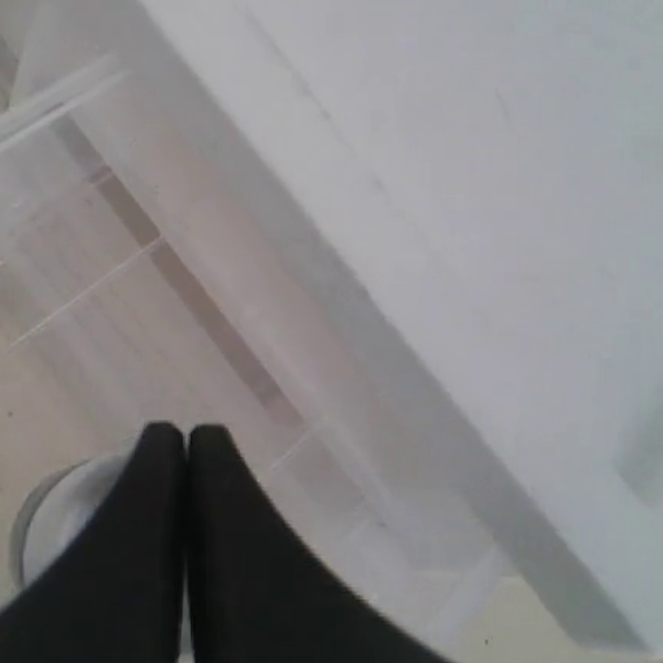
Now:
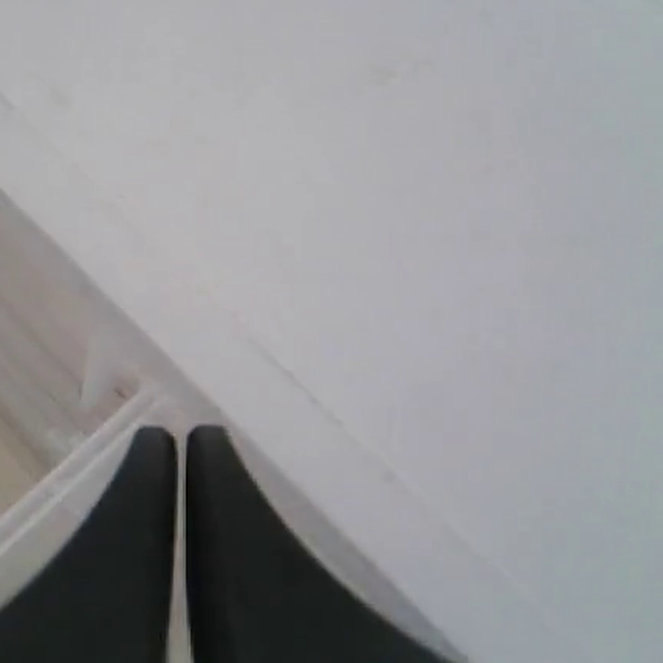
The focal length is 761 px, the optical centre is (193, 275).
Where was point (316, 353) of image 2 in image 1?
[314, 52]
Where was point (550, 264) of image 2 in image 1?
[574, 16]
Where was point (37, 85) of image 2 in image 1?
out of view
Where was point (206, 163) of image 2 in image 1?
out of view
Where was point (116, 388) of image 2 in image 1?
[57, 87]
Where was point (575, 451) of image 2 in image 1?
[569, 208]
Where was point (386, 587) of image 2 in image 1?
[353, 309]
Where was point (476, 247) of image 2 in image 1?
out of view
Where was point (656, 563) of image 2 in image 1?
[629, 328]
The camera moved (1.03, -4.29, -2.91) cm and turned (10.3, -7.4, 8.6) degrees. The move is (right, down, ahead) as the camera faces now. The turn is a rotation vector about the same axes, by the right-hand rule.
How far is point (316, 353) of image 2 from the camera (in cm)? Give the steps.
In image 1: (314, 52)
Lens distortion: small
Without the rotation = (314, 52) rotated by (-10.3, 7.4, -8.6) degrees = (386, 168)
Shift in y = 168 − 353 = -185 px
Pixels from centre = 168 − 275 = -107 px
Depth = (focal length × move down − pixels from centre × move ahead) ÷ shift = (761 × (-4.29) − (-107) × (-2.91)) ÷ (-185) = (-3264.69 − 311.37) ÷ (-185) = -3576.06 ÷ (-185) = 19.3 cm
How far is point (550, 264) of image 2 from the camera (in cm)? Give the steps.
In image 1: (574, 16)
Lens distortion: small
Without the rotation = (574, 16) rotated by (-10.3, 7.4, -8.6) degrees = (647, 87)
Shift in y = 87 − 264 = -177 px
Pixels from centre = 87 − 275 = -188 px
Depth = (focal length × move down − pixels from centre × move ahead) ÷ shift = (761 × (-4.29) − (-188) × (-2.91)) ÷ (-177) = (-3264.69 − 547.08) ÷ (-177) = -3811.77 ÷ (-177) = 21.5 cm
